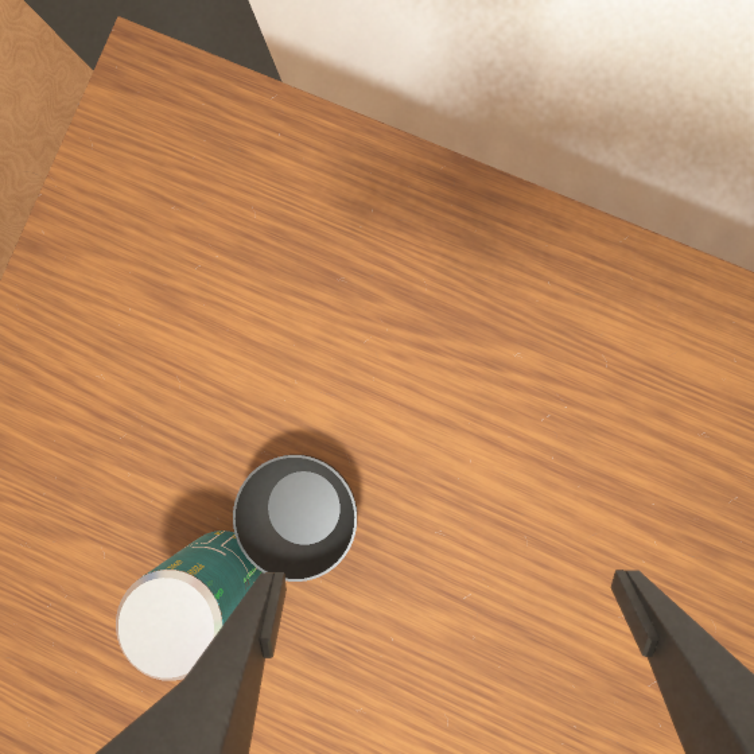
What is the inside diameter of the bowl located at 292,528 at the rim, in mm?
About 96mm
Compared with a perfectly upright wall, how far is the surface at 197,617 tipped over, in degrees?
About 90°
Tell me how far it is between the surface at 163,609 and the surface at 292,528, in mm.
About 125mm
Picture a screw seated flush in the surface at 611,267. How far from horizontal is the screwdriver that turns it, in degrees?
About 90°
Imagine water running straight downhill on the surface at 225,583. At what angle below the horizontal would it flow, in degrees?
About 90°
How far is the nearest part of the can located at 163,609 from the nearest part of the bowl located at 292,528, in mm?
About 5mm
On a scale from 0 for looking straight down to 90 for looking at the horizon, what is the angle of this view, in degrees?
About 4°
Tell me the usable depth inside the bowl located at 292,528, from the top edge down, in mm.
About 37mm
